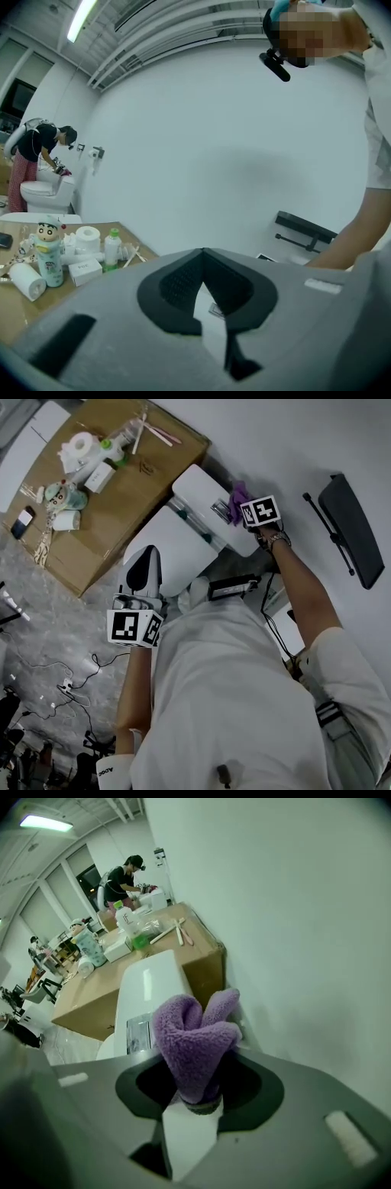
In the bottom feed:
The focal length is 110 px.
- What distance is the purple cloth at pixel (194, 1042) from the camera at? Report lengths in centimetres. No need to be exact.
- around 7 centimetres
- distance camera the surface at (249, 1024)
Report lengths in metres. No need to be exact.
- around 0.32 metres
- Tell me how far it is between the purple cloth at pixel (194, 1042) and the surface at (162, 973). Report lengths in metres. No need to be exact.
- around 0.16 metres
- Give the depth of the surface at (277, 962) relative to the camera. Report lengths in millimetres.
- around 132 millimetres
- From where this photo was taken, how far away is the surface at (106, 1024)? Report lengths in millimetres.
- around 482 millimetres
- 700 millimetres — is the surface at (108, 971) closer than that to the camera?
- yes
